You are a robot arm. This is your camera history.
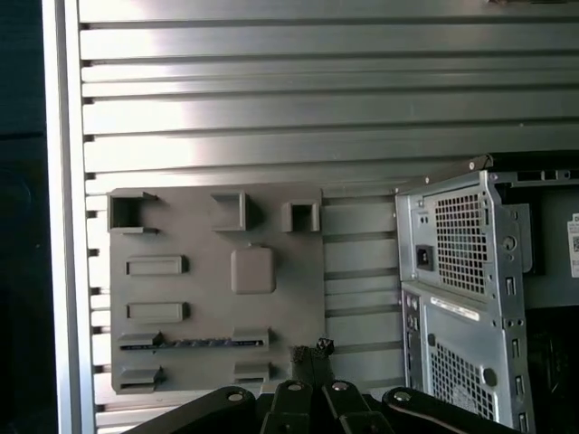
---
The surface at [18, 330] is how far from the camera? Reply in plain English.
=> Relative to the camera, the surface at [18, 330] sits at a depth of 116.1 centimeters.
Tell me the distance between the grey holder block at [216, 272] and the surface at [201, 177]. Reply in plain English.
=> The segment joining the grey holder block at [216, 272] and the surface at [201, 177] has a length of 10.1 centimeters.
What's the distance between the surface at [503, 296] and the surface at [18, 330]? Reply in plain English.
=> The surface at [503, 296] and the surface at [18, 330] are 142.0 centimeters apart.
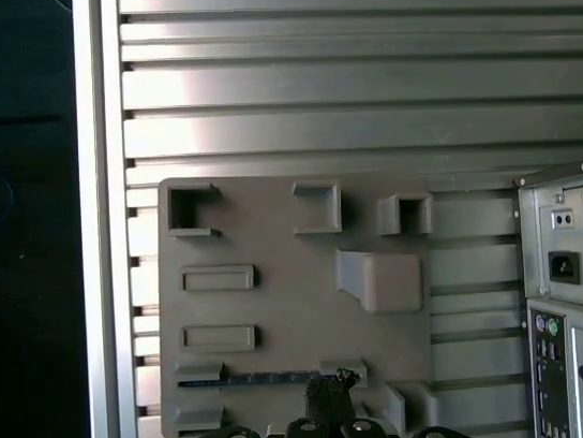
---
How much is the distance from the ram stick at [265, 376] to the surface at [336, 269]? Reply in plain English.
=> The ram stick at [265, 376] and the surface at [336, 269] are 10.1 centimeters apart.
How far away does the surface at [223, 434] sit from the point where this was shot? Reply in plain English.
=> From the look of it, the surface at [223, 434] is 10.8 centimeters from the camera.
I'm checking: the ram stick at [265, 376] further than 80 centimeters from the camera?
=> no
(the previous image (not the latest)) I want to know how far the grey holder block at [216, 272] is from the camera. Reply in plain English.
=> The distance between the lens and the grey holder block at [216, 272] is 36.8 centimeters.
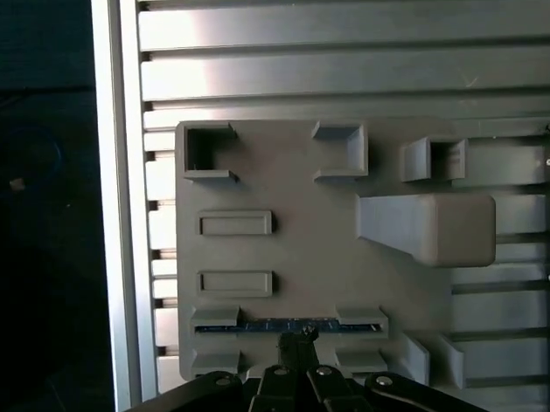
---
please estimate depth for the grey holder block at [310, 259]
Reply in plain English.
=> The camera is separated from the grey holder block at [310, 259] by 27.2 centimeters.
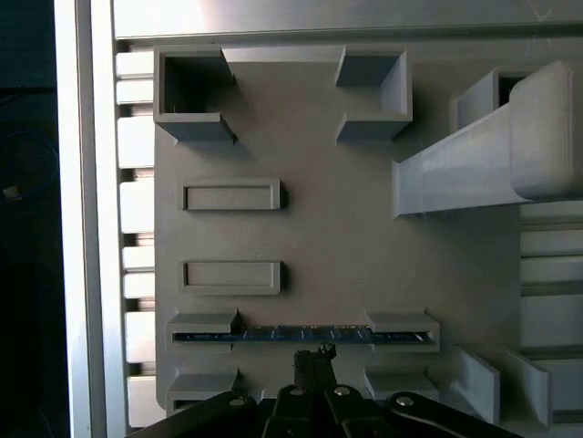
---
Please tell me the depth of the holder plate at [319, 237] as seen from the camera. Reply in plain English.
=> The estimated depth of the holder plate at [319, 237] from the camera is 21.3 centimeters.
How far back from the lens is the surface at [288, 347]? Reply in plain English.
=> From the viewpoint of this photo, the surface at [288, 347] is 21.3 centimeters away.
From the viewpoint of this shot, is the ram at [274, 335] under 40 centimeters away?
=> yes
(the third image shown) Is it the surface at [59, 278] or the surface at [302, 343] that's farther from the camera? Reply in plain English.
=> From the camera's viewpoint, the farther of the surface at [59, 278] and the surface at [302, 343] is the surface at [59, 278].
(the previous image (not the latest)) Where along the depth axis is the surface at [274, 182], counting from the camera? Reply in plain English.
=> The z-distance from the camera to the surface at [274, 182] is 27.1 centimeters.
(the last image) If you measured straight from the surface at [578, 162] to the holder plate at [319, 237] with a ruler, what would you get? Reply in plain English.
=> In the real scene, the surface at [578, 162] and the holder plate at [319, 237] are separated by 14.6 centimeters, point to point.
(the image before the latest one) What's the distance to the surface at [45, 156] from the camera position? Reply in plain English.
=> The distance from the camera to the surface at [45, 156] is 111.9 centimeters.
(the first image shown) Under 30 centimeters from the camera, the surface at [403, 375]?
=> no
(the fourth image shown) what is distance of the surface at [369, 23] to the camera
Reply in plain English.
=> The distance between the lens and the surface at [369, 23] is 21.9 centimeters.
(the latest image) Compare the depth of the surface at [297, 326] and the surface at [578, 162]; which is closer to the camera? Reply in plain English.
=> Of the surface at [297, 326] and the surface at [578, 162], the camera is closer to the surface at [578, 162].
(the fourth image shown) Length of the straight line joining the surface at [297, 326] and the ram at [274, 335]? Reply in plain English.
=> distance from the surface at [297, 326] to the ram at [274, 335] is roughly 2.1 centimeters
